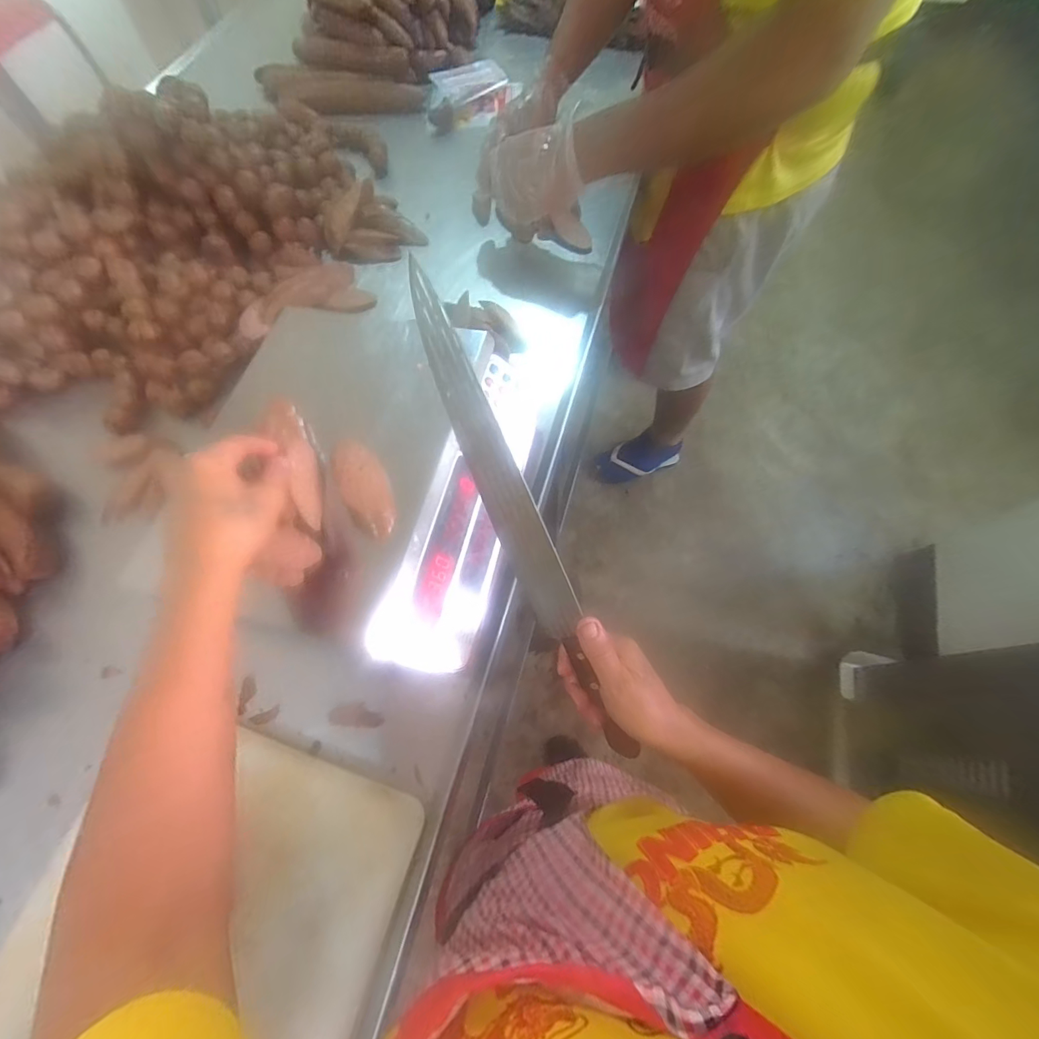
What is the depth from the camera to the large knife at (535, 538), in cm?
33.8
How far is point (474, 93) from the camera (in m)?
0.843
